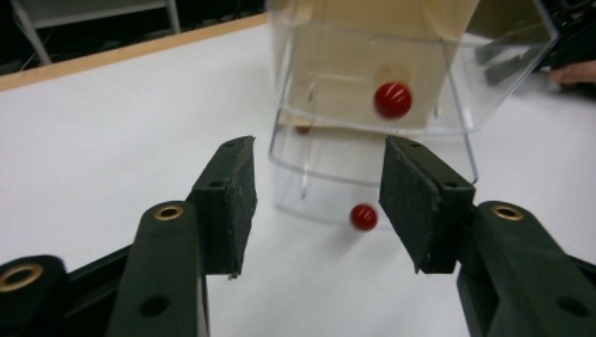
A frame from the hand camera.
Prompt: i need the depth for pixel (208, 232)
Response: 7.9 centimeters

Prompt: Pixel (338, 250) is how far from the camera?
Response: 20.5 centimeters

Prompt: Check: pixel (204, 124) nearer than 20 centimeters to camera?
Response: Nope

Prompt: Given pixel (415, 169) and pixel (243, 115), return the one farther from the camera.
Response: Pixel (243, 115)

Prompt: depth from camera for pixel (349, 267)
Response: 19.6 centimeters

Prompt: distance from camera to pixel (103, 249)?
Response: 19.5 centimeters

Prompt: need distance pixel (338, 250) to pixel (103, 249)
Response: 15.3 centimeters

